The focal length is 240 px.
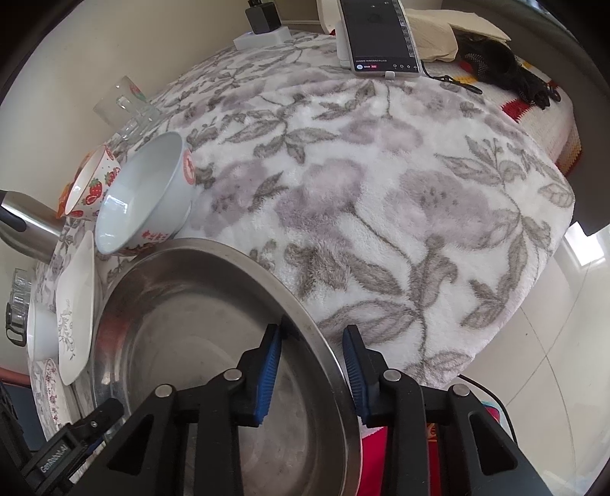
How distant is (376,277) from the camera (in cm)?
13.1

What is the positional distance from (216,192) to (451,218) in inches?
7.04

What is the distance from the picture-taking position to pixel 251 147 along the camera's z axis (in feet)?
0.60

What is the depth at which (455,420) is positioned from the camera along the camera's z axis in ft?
0.17

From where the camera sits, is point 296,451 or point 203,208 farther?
point 203,208

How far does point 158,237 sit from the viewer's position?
13.9cm

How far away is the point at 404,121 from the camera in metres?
0.16

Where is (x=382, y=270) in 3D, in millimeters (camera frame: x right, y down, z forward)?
(42, 1, 131)

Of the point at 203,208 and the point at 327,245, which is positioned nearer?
the point at 327,245

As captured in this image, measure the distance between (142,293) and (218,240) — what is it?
0.255ft

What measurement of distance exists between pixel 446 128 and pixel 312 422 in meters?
0.24

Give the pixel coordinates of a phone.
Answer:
(381, 34)

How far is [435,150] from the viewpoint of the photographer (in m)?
0.14

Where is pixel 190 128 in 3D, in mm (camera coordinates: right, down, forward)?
(-148, -175, 226)

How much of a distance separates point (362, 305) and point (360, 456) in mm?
80

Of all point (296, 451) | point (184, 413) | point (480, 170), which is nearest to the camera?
point (184, 413)

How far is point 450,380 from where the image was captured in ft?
0.35

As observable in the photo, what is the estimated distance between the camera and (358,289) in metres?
0.13
